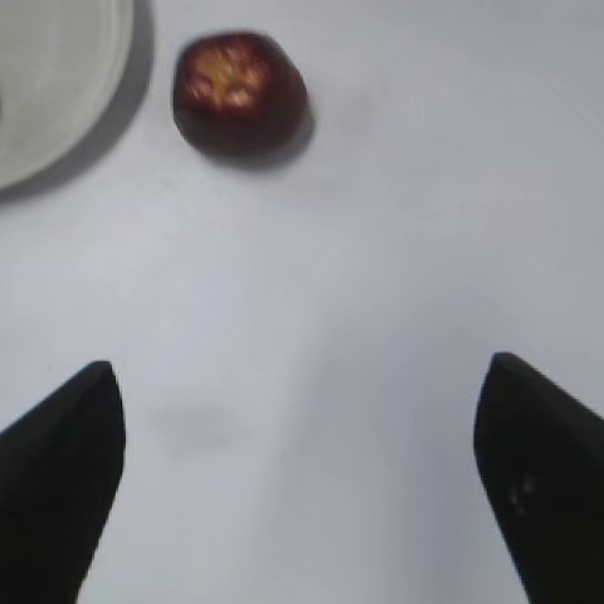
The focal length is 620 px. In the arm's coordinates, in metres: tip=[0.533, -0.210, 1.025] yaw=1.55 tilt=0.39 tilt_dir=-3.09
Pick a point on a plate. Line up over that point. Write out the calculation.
Plate: at (50, 57)
Where the gripper would land: (308, 312)
Offset right in the image ≈ -0.131 m
Offset up in the image ≈ 0.132 m
Image right, in the arm's axes = (cos(yaw), sin(yaw)) = (cos(1.55), sin(1.55)) = (0.021, 1.000)
Image up, in the arm's axes = (-sin(yaw), cos(yaw)) = (-1.000, 0.021)
Move = offset right · image right + offset up · image up = -0.131 · (0.021, 1.000) + 0.132 · (-1.000, 0.021) = (-0.135, -0.128) m
New position = tip + move = (0.533, -0.210) + (-0.135, -0.128) = (0.398, -0.338) m
Length of the move = √((-0.135)² + (-0.128)²) = 0.186 m
Lined up before the move (within 0.02 m)? 0.186 ≥ 0.02, so no
